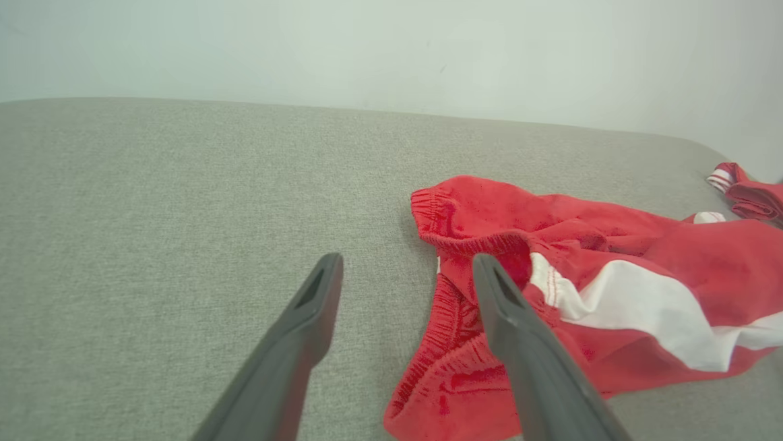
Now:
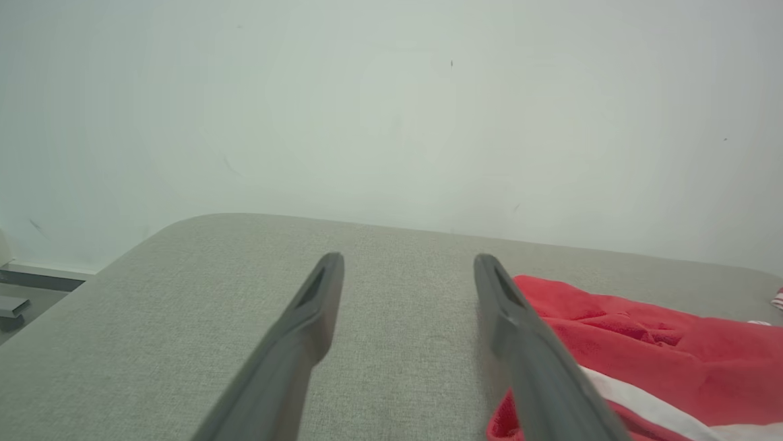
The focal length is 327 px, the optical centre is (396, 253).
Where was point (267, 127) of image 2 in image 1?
out of view
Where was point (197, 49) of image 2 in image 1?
out of view
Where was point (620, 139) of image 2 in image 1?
out of view
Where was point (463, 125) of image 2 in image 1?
out of view
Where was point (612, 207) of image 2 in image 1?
[550, 68]
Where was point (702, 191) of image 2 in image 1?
[646, 47]
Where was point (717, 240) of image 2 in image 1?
[649, 106]
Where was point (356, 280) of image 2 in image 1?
[205, 200]
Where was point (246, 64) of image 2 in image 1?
out of view
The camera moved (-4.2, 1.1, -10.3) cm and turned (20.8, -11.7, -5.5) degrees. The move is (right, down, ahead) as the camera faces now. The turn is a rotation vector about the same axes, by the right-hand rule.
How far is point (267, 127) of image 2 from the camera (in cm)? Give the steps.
Match in image 1: out of view, so can't triangulate
Depth: about 61.0 cm
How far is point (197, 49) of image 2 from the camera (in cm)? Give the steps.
Match in image 1: out of view, so can't triangulate
Depth: about 55.0 cm
